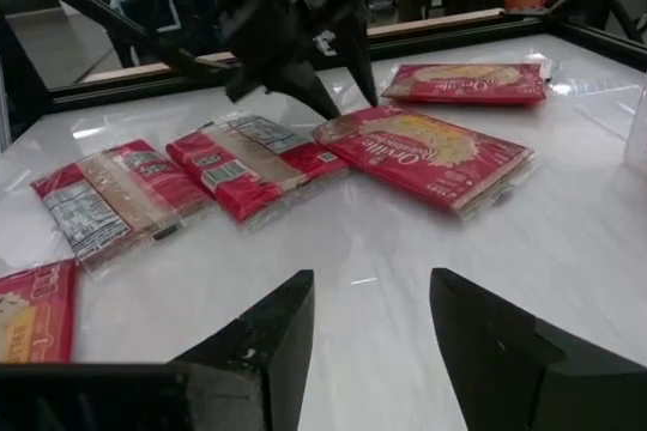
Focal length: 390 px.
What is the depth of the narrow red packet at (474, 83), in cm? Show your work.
Real size: about 15.1 cm
Edges: (391, 83), (543, 83)
Size in pixels = 543 - 391 = 152 px
Depth = focal length * real size / size in pixels = 390 * 15.1 / 152 = 38.7 cm
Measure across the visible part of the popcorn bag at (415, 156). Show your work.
Real size: about 16.8 cm
Edges: (320, 127), (511, 187)
Size in pixels = sqrt((511 - 320)^2 + (187 - 127)^2) = 200 px
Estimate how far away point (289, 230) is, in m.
0.270
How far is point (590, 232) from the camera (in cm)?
23.8
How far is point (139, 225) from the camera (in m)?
0.273
